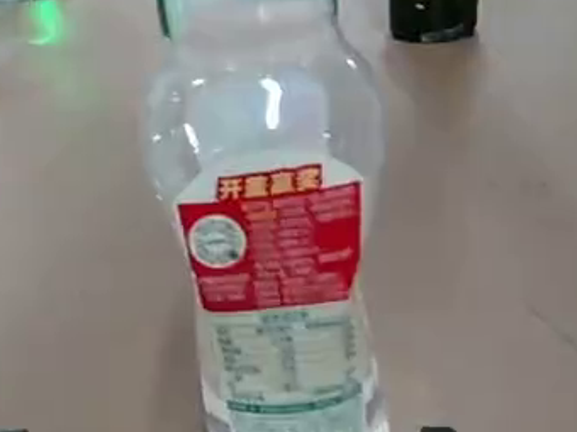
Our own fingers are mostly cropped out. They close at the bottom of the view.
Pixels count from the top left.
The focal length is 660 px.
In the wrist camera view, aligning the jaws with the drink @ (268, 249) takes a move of 0.9 cm to the right and 4.4 cm up.
